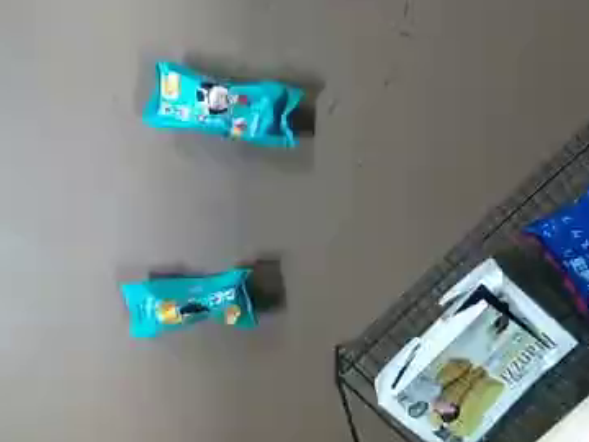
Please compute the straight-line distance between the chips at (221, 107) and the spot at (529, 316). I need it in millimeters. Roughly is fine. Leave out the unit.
311
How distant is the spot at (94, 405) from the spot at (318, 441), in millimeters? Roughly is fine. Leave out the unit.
225
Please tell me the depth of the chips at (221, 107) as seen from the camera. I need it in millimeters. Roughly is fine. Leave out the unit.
530
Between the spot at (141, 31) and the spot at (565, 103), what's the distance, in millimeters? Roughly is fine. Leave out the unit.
371
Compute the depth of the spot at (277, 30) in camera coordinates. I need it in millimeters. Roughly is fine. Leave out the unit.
552
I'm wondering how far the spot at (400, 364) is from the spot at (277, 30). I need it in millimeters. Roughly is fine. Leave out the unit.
308
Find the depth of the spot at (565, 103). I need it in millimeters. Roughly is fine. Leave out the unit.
538
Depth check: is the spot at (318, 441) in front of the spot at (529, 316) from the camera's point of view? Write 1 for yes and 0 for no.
0
